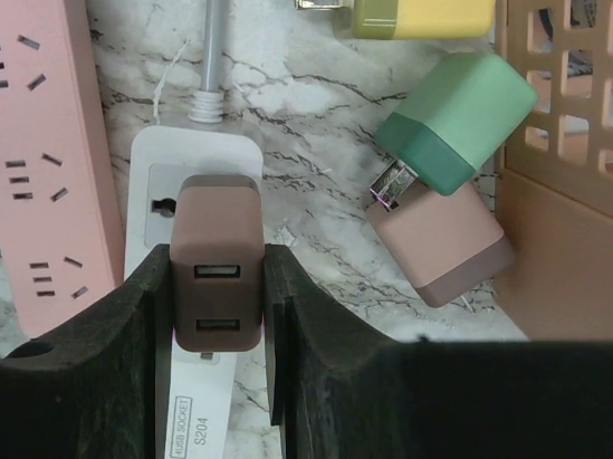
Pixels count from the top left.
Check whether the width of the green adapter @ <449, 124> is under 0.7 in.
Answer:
no
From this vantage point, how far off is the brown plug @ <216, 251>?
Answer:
approx. 5.1 in
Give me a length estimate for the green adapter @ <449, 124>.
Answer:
approx. 2.5 in
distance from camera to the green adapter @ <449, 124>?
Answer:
approx. 6.3 in
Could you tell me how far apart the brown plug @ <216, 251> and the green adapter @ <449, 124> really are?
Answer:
approx. 3.5 in
